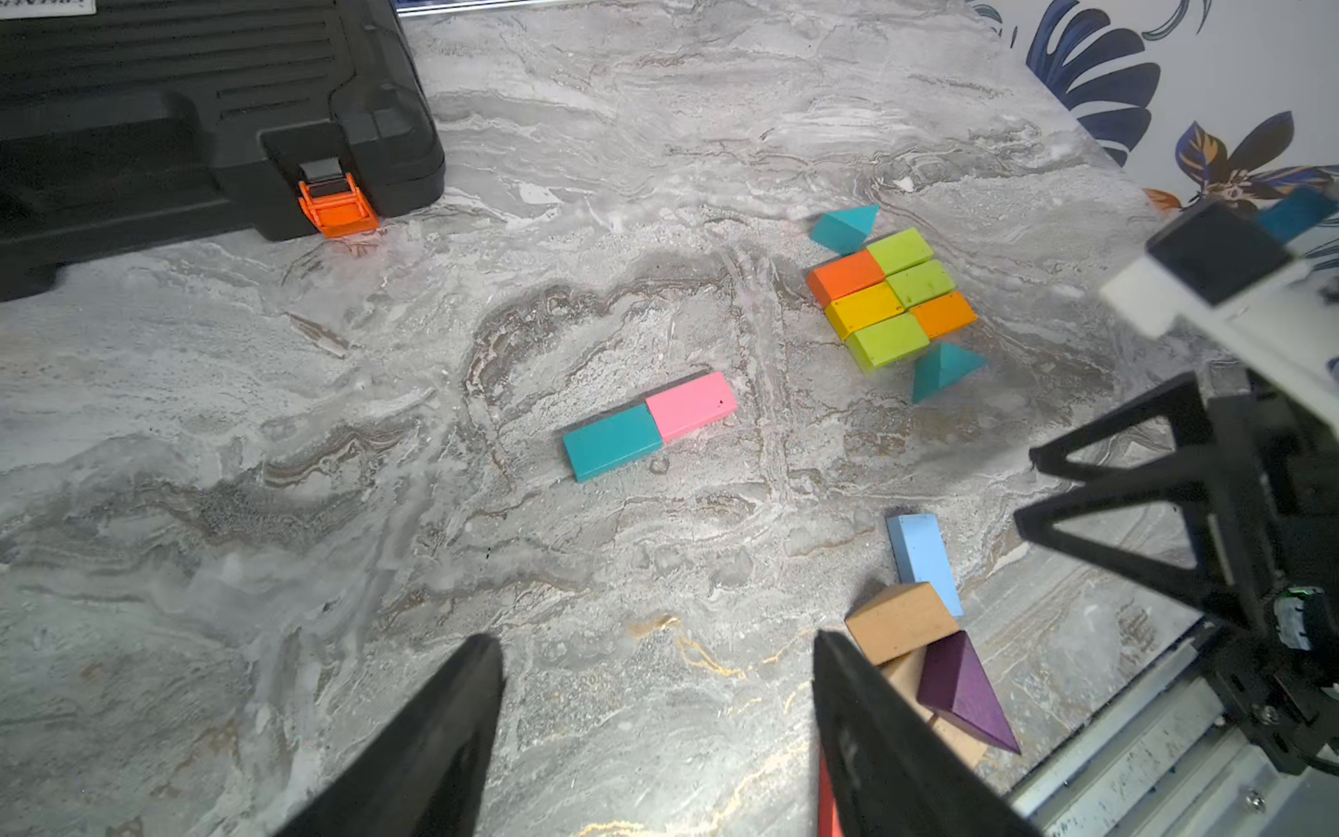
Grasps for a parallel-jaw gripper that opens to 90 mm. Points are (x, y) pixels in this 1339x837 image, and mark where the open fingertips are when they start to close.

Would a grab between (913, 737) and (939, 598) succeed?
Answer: Yes

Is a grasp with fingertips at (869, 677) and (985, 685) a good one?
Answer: Yes

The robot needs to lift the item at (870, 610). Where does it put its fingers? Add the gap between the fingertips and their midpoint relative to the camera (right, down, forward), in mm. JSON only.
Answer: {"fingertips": [[900, 573], [949, 747]], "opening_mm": 90, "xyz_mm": [162, 149, 286]}

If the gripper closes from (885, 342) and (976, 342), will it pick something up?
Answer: No

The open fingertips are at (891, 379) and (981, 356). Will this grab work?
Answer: Yes

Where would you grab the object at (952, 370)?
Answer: [[914, 345], [953, 400]]

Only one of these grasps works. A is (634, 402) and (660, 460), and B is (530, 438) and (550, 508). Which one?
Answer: A

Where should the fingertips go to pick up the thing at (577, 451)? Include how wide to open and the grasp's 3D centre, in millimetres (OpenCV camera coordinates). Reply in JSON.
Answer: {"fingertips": [[635, 394], [669, 464]], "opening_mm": 52, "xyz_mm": [-5, 21, 322]}

